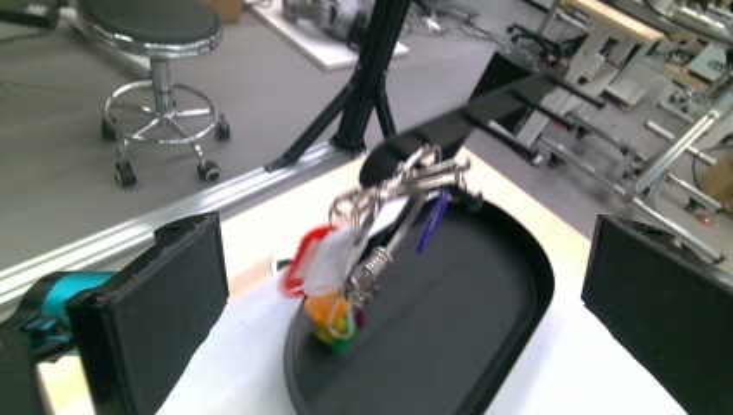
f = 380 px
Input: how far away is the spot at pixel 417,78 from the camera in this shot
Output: The camera is 2.2 m from the spot at pixel 417,78.
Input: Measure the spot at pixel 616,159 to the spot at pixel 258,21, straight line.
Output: Somewhere around 2.2 m.
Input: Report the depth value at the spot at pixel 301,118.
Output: Depth: 1.6 m.
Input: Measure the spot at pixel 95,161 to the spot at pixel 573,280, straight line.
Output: roughly 1.3 m
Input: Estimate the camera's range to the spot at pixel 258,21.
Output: 2.1 m.
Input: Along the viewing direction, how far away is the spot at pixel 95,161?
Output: The camera is 1.1 m from the spot at pixel 95,161.
